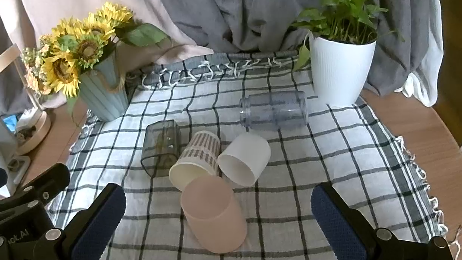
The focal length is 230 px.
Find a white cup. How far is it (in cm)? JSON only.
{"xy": [244, 160], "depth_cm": 31.5}
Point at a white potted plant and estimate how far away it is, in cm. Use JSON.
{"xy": [342, 60], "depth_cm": 36.3}
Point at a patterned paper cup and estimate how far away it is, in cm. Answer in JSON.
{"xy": [195, 164], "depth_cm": 31.3}
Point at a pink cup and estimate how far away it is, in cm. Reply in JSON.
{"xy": [214, 215], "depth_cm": 21.9}
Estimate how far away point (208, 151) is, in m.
0.35
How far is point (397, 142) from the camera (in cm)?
33.4
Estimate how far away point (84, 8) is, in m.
0.49
